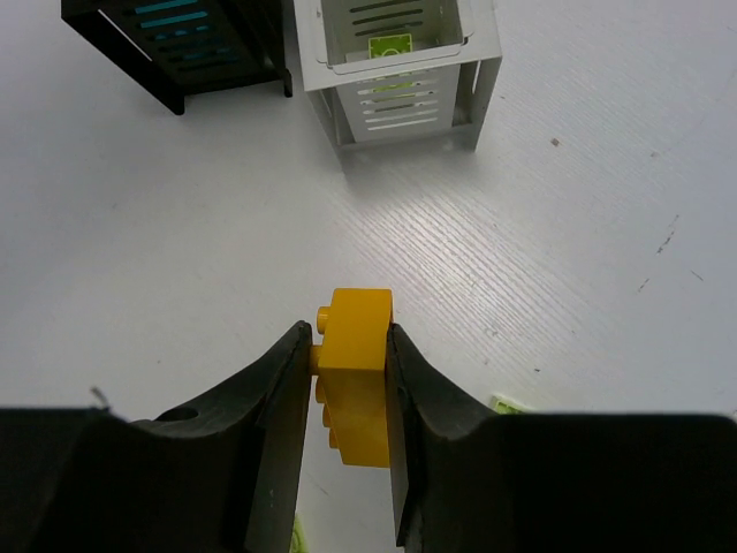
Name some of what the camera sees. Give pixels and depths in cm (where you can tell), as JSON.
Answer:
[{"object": "orange lego", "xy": [359, 347], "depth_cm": 13.1}, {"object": "white container", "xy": [397, 99], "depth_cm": 28.3}, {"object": "lime green lego", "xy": [392, 46]}]

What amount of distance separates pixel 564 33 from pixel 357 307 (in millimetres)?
343

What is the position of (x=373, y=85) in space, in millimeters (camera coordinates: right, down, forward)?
(3, -115, 263)

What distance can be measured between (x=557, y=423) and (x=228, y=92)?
42.5 centimetres

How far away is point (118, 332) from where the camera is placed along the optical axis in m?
0.382

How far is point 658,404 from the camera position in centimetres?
32.2

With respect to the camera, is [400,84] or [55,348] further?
[55,348]

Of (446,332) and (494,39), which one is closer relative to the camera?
(494,39)

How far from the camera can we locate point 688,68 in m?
0.345

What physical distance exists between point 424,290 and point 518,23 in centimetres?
23.3

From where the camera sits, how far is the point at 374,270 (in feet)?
1.179

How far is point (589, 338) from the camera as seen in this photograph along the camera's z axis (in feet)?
1.093

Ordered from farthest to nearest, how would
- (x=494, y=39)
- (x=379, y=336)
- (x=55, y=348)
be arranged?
(x=55, y=348), (x=494, y=39), (x=379, y=336)

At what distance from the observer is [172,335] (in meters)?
0.375

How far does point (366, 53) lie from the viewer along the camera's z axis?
0.354 m

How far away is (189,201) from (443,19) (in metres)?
0.247

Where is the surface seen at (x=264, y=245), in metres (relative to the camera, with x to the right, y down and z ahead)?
(-0.087, -0.031, 0.374)

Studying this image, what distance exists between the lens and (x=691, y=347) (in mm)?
323
